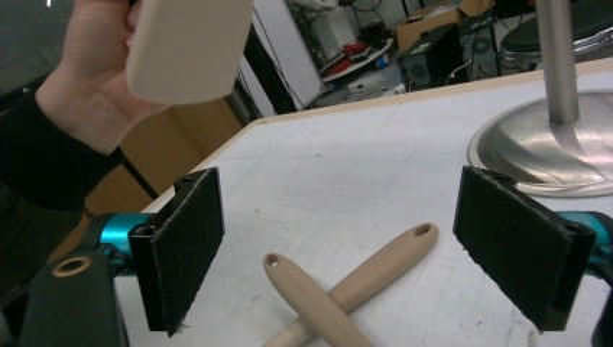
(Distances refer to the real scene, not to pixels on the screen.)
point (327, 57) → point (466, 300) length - 312 centimeters.
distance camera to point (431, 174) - 30 centimeters.
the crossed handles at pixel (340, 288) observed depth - 22 centimeters.
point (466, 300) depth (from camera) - 19 centimeters.
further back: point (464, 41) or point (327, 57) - Point (327, 57).
